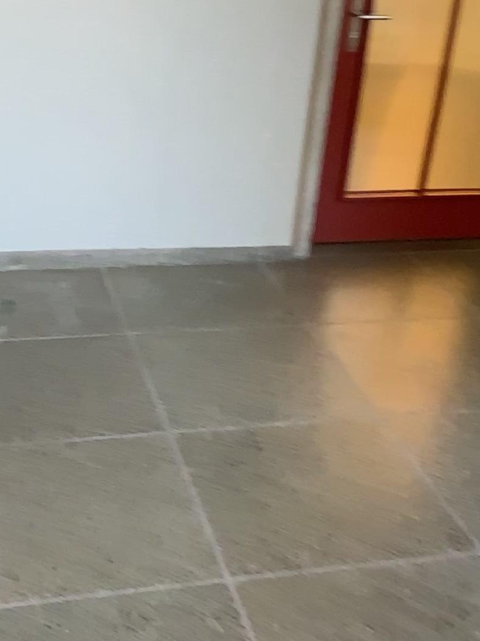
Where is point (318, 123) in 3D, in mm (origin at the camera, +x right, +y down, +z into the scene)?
(319, -806, 4022)

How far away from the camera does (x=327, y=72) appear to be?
13.0 ft

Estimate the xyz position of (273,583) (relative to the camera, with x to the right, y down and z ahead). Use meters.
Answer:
(0.08, 0.64, 2.33)

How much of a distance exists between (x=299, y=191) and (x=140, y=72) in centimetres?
84

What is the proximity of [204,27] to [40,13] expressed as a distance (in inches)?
24.5

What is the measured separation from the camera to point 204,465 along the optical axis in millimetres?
2770

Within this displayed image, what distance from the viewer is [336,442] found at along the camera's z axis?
295cm

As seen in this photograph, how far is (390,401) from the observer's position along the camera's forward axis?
3206 millimetres

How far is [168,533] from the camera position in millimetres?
2471

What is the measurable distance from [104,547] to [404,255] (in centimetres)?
244

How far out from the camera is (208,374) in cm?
326

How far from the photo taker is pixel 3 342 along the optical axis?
335cm

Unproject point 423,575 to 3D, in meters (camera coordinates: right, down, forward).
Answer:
(0.46, 0.63, 2.42)

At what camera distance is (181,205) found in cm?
403

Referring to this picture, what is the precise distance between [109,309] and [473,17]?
199cm

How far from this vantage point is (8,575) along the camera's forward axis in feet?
7.44
